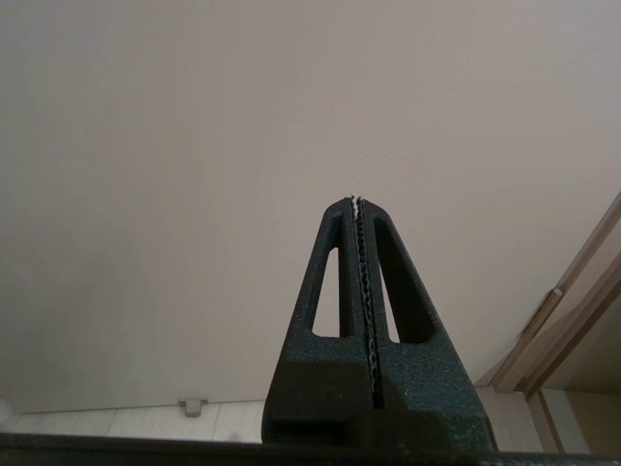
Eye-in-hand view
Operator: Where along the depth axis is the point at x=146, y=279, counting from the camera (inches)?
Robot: around 21.7 in
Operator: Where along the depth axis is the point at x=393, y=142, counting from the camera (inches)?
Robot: around 17.5 in
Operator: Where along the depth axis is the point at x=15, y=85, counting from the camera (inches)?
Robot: around 14.5 in
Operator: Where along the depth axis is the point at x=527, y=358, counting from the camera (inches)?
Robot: around 29.6 in
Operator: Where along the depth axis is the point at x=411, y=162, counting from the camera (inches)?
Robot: around 18.3 in
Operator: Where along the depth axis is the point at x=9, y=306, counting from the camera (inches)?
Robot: around 22.0 in
